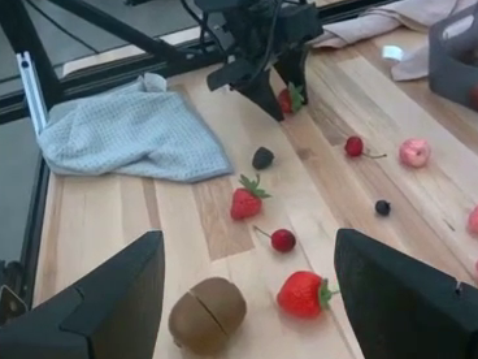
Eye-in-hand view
Q: Aligning with the red strawberry at (303, 298). Lateral correction? Vertical correction?
A: Right: 0.063 m and down: 0.156 m.
Q: Along the approach axis, how far is the dark berry at (263, 158) ahead of the jaws?
A: About 0.377 m.
Q: What's the along-axis gap between the gripper tips and the red strawberry at (303, 298)?
A: About 0.186 m.
